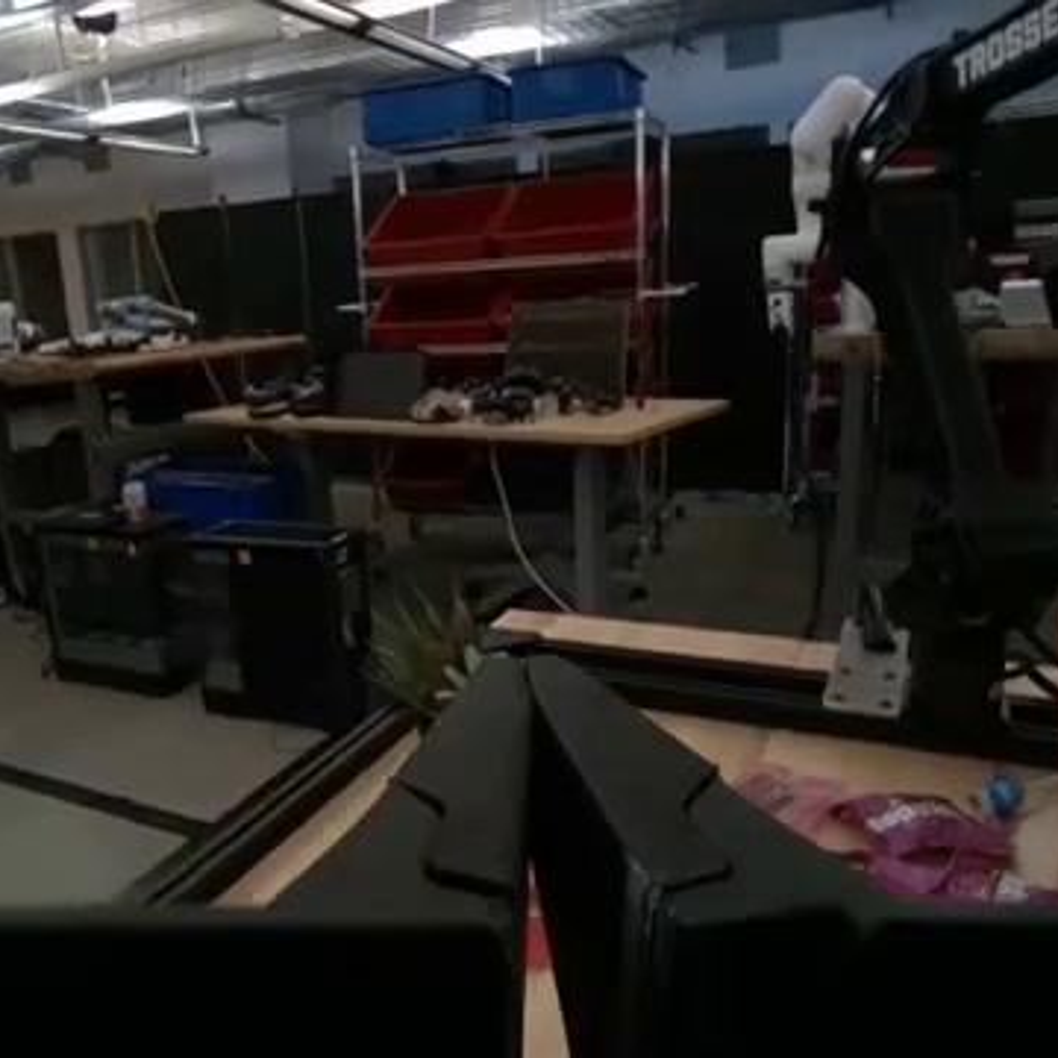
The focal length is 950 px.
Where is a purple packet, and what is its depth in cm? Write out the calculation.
Position in the image: (918, 824)
Endpoints: (850, 824), (991, 828)
Size in pixels = sqrt((991 - 850)**2 + (828 - 824)**2) = 141 px
Physical size ~ 7.7 cm
Distance = focal length * physical size / size in pixels = 950 * 7.7 / 141 = 51.9 cm
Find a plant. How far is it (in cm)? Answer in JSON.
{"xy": [427, 650], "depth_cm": 59.9}
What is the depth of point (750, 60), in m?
4.408
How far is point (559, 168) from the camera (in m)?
3.681
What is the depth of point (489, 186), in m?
3.613
